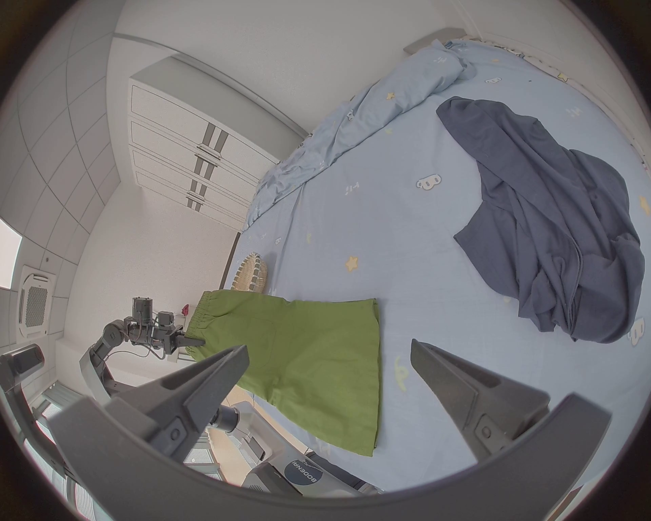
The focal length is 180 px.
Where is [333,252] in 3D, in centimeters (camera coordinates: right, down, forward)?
(2.3, -2.2, 44.4)

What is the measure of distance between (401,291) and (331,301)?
165 mm

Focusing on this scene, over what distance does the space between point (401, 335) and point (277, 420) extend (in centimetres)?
40.5

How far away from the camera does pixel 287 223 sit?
0.732 meters

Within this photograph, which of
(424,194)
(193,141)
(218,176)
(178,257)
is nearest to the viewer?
(424,194)

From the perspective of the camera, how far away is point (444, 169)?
28.8cm

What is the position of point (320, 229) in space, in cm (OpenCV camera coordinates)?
(-1.2, -9.6, 52.8)

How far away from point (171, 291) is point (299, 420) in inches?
143.66

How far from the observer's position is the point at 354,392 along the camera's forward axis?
10.20 inches

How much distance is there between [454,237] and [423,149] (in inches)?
9.79

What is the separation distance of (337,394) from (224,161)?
180.5 cm

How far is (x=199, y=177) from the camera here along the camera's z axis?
150.3 cm

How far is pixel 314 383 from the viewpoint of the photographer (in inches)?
12.59

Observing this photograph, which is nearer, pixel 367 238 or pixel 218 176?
pixel 367 238

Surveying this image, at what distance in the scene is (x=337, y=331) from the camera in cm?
34.2

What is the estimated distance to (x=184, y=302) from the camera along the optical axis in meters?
2.738

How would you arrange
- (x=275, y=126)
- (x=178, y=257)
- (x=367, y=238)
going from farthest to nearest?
(x=178, y=257), (x=275, y=126), (x=367, y=238)

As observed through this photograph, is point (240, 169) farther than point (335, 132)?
Yes

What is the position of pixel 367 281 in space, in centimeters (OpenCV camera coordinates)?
(8.5, 4.0, 33.9)

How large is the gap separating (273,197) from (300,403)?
38.29 inches

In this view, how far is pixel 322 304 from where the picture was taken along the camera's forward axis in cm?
38.7

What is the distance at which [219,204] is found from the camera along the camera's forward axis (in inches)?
75.92

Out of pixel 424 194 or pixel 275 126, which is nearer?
pixel 424 194
